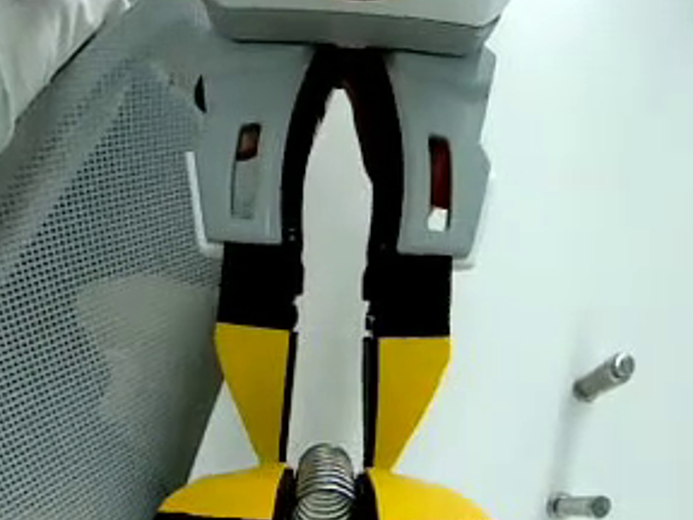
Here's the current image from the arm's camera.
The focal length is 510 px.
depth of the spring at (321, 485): 108 mm
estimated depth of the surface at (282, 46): 135 mm
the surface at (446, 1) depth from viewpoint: 106 mm
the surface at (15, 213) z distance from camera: 221 mm
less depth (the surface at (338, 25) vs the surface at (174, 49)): the surface at (338, 25)
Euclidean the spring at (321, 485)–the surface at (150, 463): 224 mm
